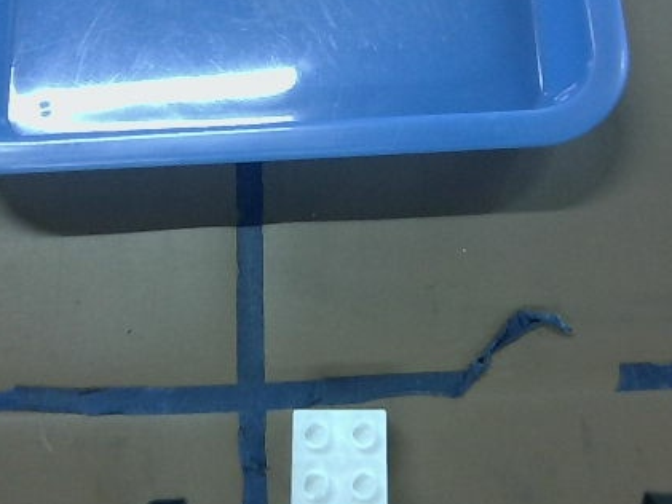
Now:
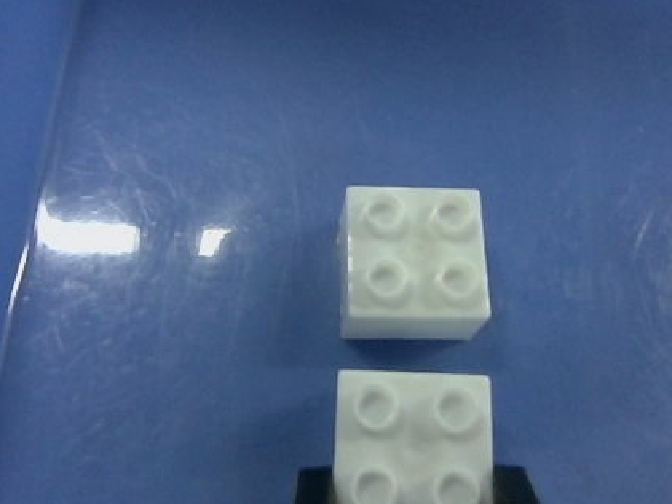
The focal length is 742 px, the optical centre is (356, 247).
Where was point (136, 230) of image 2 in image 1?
out of view
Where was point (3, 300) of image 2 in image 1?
out of view
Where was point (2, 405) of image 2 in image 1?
out of view
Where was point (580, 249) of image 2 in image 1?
out of view
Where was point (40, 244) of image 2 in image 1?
out of view
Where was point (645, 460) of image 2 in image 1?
out of view
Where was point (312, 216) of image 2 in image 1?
out of view
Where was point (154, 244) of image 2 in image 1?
out of view
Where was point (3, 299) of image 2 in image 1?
out of view
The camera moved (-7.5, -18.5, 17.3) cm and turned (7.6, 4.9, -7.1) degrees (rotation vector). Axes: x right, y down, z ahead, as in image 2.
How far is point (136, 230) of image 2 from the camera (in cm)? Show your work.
In image 1: out of view, so can't triangulate
Depth ≈ 18.6 cm
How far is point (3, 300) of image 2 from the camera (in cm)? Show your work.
In image 1: out of view, so can't triangulate
Depth ≈ 17.4 cm
